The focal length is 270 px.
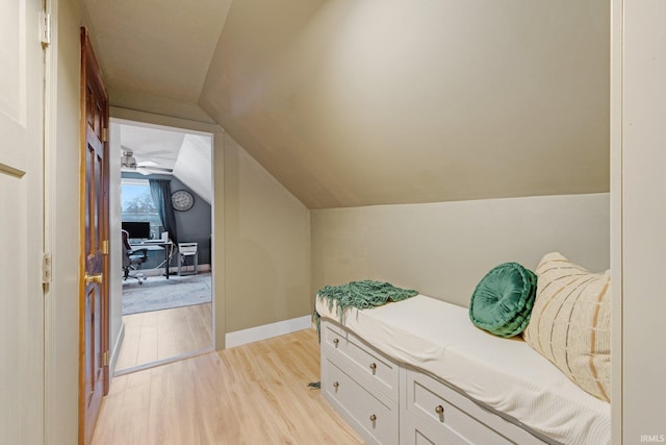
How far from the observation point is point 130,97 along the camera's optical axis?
2307 mm

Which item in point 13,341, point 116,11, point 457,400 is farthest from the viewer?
point 116,11

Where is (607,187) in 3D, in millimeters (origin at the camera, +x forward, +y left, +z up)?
(1093, -1097, 141)

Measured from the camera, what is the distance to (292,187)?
2881 mm

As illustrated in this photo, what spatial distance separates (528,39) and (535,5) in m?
0.09

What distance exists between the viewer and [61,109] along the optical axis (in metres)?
1.05

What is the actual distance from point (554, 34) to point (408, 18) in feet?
1.60

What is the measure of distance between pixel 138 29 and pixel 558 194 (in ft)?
8.01

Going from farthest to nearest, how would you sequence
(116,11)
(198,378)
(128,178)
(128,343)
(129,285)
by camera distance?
(128,178) → (129,285) → (128,343) → (198,378) → (116,11)

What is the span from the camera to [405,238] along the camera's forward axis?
2002mm

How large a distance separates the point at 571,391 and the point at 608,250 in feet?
2.19

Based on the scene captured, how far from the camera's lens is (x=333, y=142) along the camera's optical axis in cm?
188

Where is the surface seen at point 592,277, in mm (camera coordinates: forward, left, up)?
(929, -882, -187)

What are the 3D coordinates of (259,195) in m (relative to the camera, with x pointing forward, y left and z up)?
(2.86, 0.77, 0.28)

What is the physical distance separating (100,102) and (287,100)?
4.17 feet

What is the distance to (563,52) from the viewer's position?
853 mm

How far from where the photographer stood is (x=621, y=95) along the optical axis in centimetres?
46

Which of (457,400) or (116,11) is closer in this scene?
(457,400)

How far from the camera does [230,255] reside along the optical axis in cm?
269

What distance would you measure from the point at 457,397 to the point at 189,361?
2333 mm

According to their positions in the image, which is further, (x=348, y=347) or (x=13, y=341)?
(x=348, y=347)

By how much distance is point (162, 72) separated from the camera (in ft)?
6.81

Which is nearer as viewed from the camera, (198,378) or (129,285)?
(198,378)
